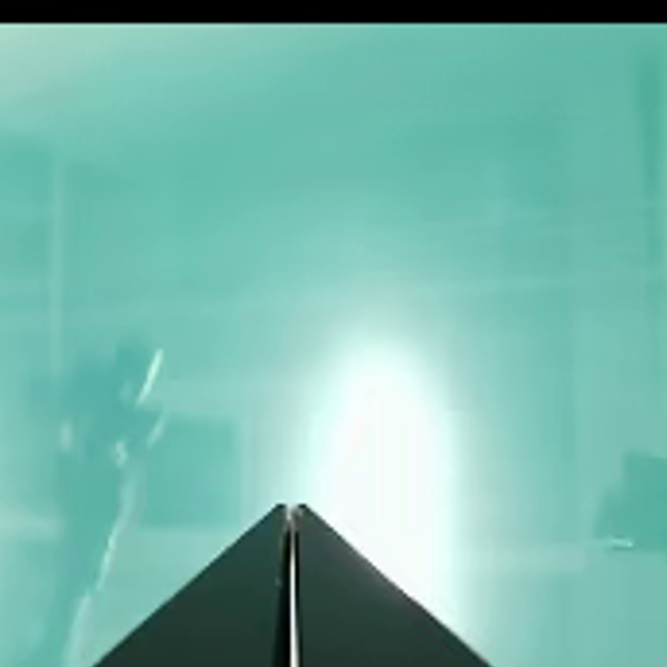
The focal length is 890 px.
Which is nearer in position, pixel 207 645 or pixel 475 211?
pixel 207 645

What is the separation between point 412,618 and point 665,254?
0.284 metres

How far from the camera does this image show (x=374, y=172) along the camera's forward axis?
1.384 feet

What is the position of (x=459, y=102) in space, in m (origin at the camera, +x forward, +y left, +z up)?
(0.406, -0.054, 0.101)

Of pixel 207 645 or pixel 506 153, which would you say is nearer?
pixel 207 645

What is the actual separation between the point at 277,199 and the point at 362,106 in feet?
0.193

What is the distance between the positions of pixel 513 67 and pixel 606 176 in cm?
6.3

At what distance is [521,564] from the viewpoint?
0.375m

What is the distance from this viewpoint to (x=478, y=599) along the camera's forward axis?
1.246 feet

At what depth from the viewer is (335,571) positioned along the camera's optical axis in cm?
13.6

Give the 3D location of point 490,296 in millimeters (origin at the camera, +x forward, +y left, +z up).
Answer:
(393, -67, 15)

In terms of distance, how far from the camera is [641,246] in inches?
14.68

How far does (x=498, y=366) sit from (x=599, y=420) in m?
0.046

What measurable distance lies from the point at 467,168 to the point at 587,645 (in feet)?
0.678

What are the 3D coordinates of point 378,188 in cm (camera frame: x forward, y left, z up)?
(42.0, -2.0, 6.7)

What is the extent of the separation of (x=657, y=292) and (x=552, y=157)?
7.1 cm

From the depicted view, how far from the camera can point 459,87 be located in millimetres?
407

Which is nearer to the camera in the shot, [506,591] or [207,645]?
[207,645]

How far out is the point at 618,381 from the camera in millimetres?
370

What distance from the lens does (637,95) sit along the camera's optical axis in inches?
14.92

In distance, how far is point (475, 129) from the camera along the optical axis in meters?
0.403
